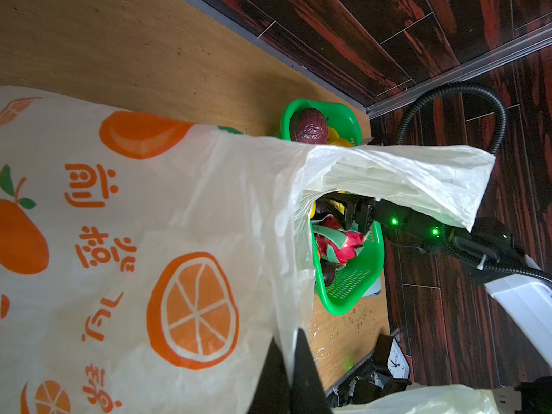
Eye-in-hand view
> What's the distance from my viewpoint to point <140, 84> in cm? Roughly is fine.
Roughly 33cm from the viewpoint.
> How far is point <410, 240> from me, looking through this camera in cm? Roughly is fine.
Close to 37cm.
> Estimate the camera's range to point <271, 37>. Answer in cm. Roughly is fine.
51cm from the camera.
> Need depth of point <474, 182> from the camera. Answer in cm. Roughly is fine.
It's 18cm away.
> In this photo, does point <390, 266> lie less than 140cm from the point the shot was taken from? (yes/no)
yes
